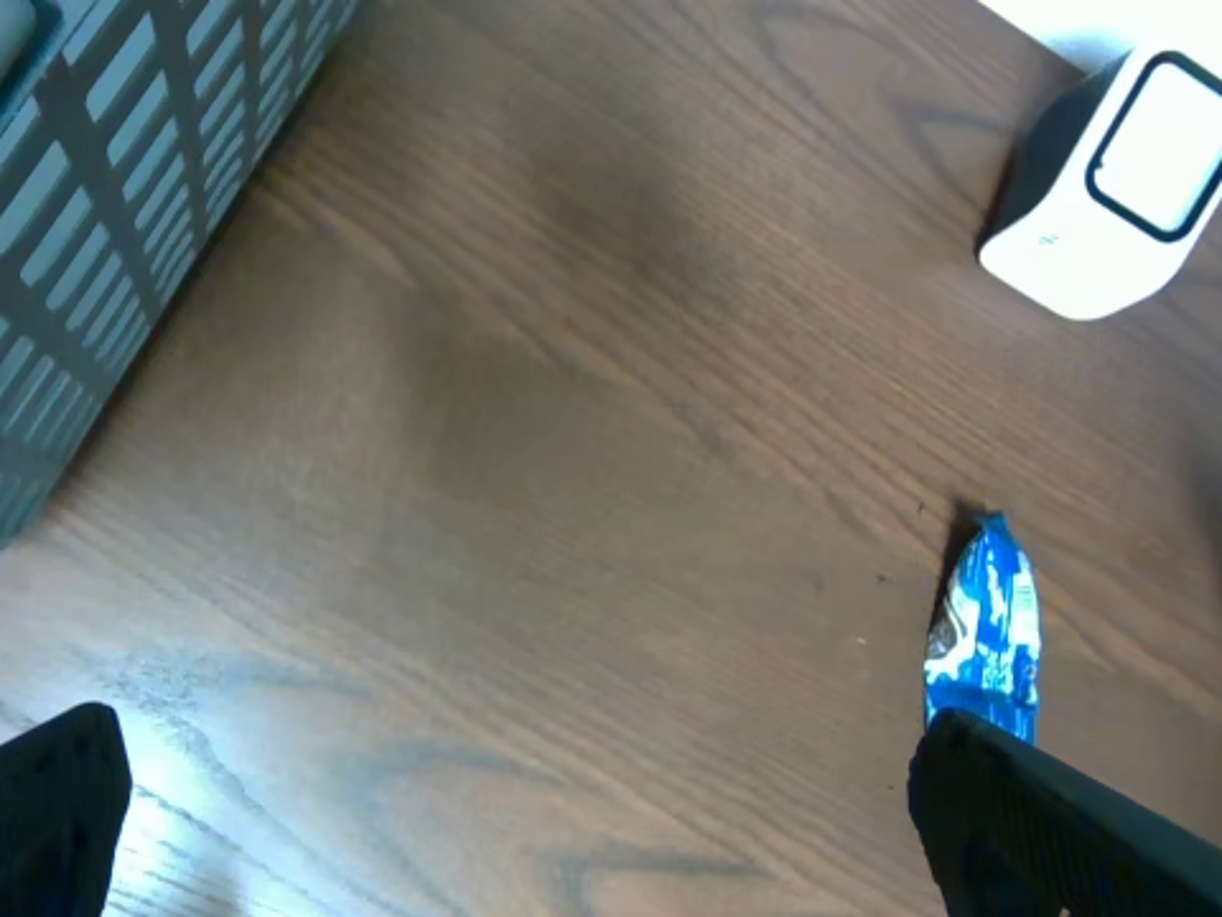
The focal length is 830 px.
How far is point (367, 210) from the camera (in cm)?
41.6
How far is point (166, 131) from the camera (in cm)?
23.1
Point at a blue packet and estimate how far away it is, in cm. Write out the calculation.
Position in the image: (981, 663)
Endpoints: (934, 625), (1038, 630)
Apparent size = sqrt((1038 - 934)^2 + (630 - 625)^2) = 104 px
True size: about 5.4 cm
Depth = focal length * true size / apparent size = 830 * 5.4 / 104 = 43.1 cm
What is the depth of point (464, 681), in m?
0.395
